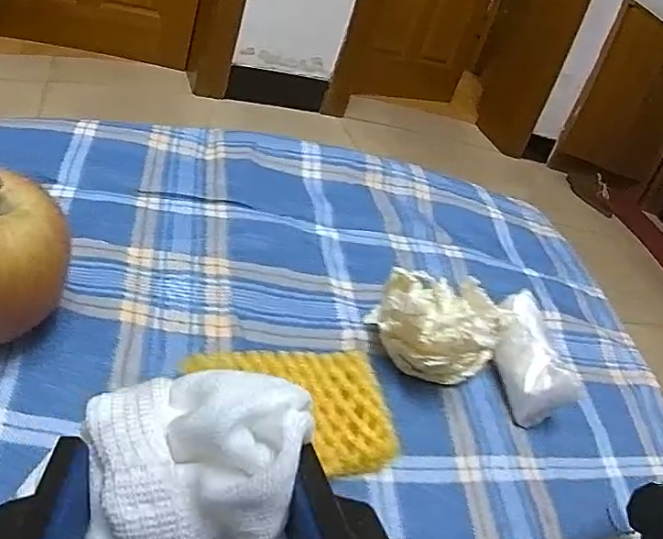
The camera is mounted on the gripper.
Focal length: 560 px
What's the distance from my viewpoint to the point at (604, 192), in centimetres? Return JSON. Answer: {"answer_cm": 233.7}
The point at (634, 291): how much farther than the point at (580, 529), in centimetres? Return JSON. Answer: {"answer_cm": 160.3}
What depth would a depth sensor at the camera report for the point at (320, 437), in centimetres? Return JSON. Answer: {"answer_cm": 20.3}
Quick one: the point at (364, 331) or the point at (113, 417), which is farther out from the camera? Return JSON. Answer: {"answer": "point at (364, 331)"}
